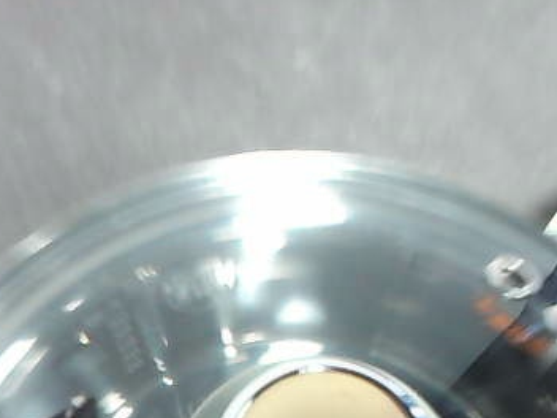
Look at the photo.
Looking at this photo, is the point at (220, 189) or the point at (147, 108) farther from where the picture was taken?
point at (147, 108)
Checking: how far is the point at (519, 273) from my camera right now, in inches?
9.3
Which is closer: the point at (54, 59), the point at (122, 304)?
point at (122, 304)
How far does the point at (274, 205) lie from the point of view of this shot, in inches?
10.2
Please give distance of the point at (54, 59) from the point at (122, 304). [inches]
11.2
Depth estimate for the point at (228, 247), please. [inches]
10.3
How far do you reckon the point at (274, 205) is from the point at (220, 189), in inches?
0.8
